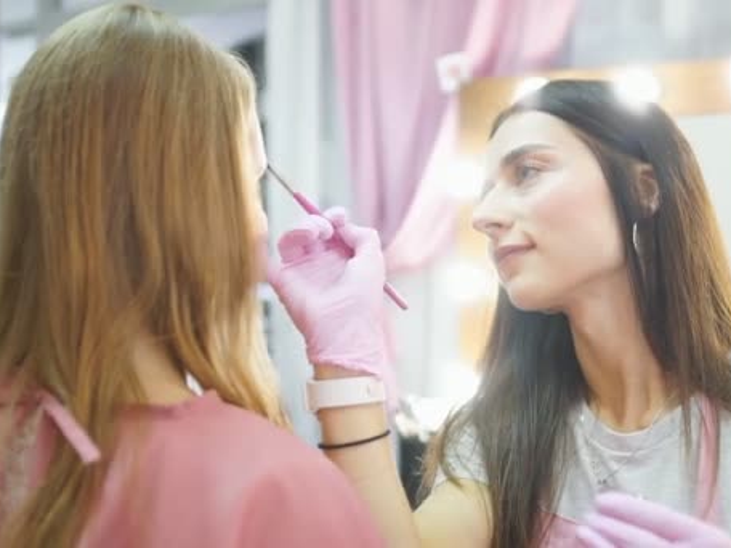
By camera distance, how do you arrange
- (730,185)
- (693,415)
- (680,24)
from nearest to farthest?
(693,415), (730,185), (680,24)

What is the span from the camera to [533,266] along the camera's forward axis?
3.14ft

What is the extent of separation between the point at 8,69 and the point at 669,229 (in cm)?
217

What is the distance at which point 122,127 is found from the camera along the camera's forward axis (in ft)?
2.39

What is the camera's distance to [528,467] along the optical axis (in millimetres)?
958

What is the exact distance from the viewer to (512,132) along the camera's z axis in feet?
3.24

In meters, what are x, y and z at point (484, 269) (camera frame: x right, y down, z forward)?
(0.15, 0.00, 1.20)

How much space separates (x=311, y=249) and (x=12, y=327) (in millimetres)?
286

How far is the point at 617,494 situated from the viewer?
847mm

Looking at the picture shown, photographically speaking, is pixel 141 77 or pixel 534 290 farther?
pixel 534 290

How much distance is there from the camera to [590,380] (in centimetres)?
98

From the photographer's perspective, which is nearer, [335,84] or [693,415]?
[693,415]

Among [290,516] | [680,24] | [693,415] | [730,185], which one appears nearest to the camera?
[290,516]

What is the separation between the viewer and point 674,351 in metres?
0.93

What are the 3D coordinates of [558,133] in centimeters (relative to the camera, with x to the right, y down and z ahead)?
(19, -14, 95)

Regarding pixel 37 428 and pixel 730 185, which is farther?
pixel 730 185

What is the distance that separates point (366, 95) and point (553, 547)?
2.87 feet

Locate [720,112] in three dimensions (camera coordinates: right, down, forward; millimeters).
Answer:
(457, -207, 1256)

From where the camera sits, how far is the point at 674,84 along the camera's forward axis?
126 cm

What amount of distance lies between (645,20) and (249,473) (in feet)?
3.63

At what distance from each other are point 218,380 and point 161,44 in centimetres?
26

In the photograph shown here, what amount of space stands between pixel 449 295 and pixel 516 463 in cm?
36

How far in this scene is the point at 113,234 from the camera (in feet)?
2.41
